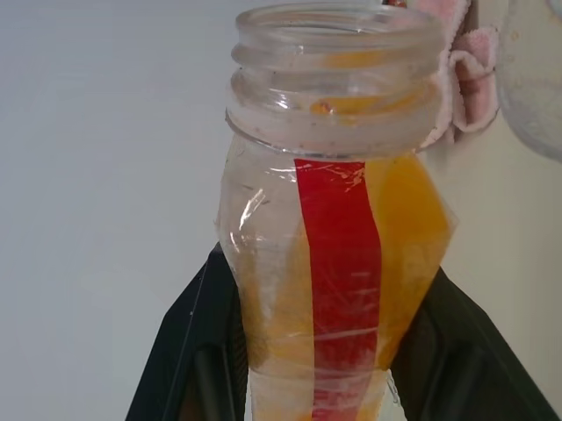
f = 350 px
What's the camera's distance to the spot at (x=357, y=332)? Answer in centimetres. Leave out the unit. 6.3
What's the camera's distance to the spot at (x=254, y=323)? Answer in centimetres. Leave out the unit. 6.6
What's the camera's distance to the spot at (x=182, y=297)? Answer in centimetres. Leave out the unit. 6.7
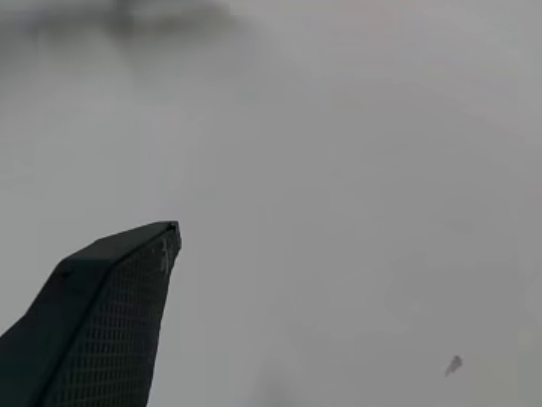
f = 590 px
What's the camera's distance to the spot at (x=111, y=201)? Answer in centimetres. Leave out the unit. 23.2
What's the camera's distance to the spot at (x=404, y=129)? Answer in centimetres. Leave out the unit. 23.1
What's the camera's distance to the spot at (x=246, y=153)? Answer in centimetres. Leave out the unit. 23.6
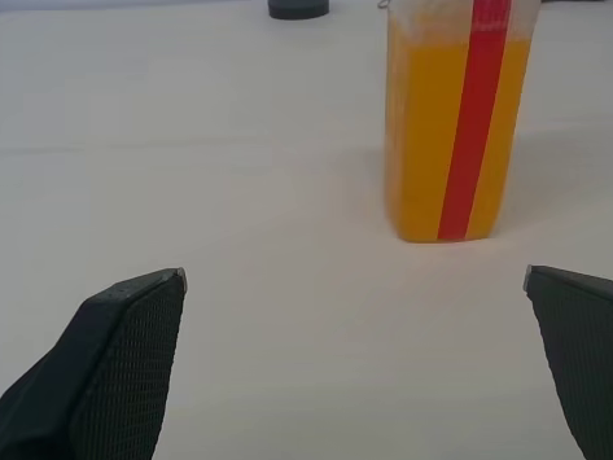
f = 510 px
What's the camera's distance to the spot at (x=25, y=395)? Answer in centimetres. Leave out the unit. 6.1
What's the camera's distance to the spot at (x=459, y=213)? Answer in centimetres. Leave out the unit. 20.8
What's the camera's distance to the spot at (x=144, y=385)? Answer in centimetres. Leave out the unit. 7.8
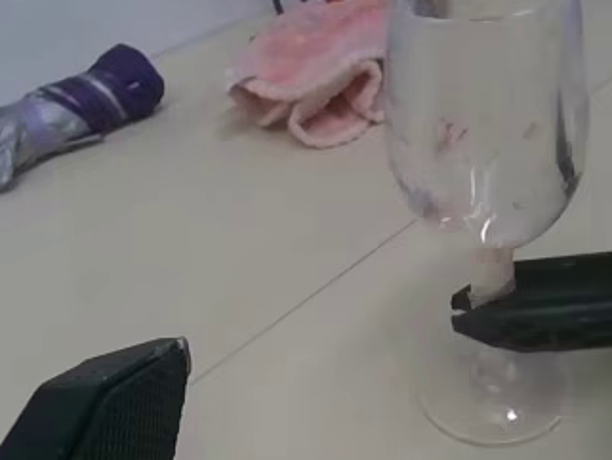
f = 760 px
What's the camera's distance to the spot at (x=498, y=338)? Answer in centimetres. Leave out the unit. 28.0
What's the camera's distance to the spot at (x=344, y=340)? Answer in centimetres. Leave out the unit. 36.1
What's the camera's distance to the spot at (x=407, y=319)? Answer in centimetres. Leave out the unit. 36.5
